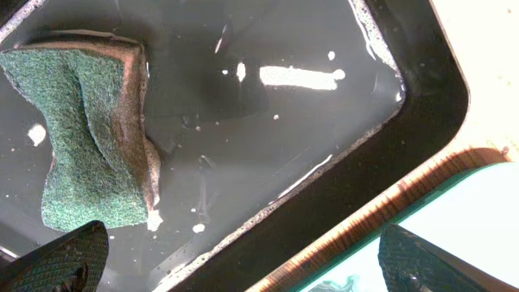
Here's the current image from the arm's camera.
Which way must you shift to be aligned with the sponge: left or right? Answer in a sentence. I'd say left.
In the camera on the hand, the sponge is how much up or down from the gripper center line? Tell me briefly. Approximately 4.3 centimetres up.
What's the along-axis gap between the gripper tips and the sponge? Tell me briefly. 5.1 centimetres or so.
